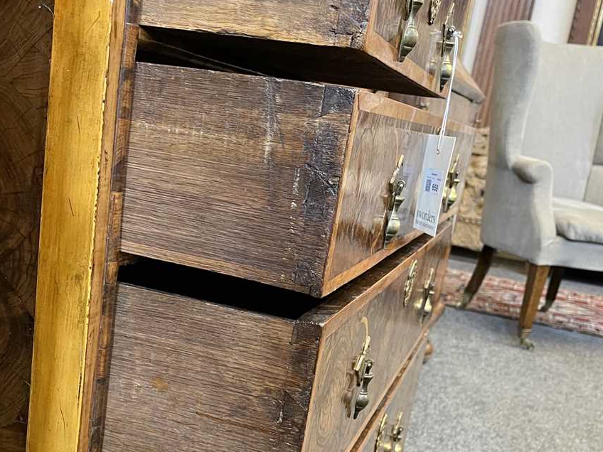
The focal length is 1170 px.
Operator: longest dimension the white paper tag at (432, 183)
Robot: 8.5cm.
